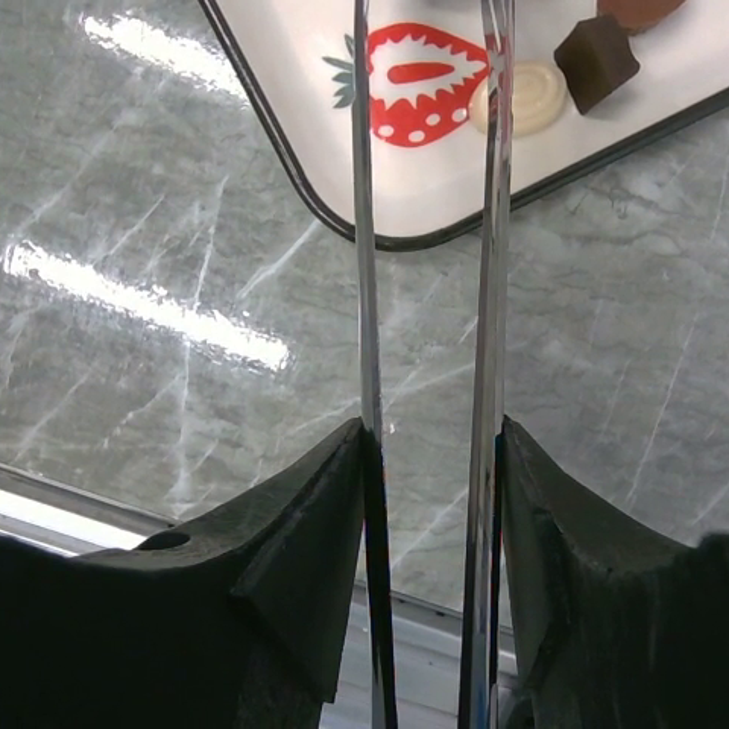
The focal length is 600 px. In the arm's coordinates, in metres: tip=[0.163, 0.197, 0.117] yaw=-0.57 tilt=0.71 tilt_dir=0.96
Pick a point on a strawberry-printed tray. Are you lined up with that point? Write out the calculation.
Strawberry-printed tray: at (713, 52)
Going straight down, the gripper lands at: (435, 362)
Offset right in the image ~ 0.112 m
Offset up in the image ~ 0.127 m
Image right, in the arm's axes = (cos(yaw), sin(yaw)) = (cos(-0.57), sin(-0.57)) = (0.842, -0.540)
Image up, in the arm's axes = (-sin(yaw), cos(yaw)) = (0.540, 0.842)
Move = offset right * image right + offset up * image up = 0.112 * (0.842, -0.540) + 0.127 * (0.540, 0.842) = (0.163, 0.046) m
New position = tip + move = (0.163, 0.197) + (0.163, 0.046) = (0.326, 0.243) m
Length of the move = sqrt(0.163**2 + 0.046**2) = 0.169 m
Lined up (within 0.02 m)? 0.169 >= 0.02, so no
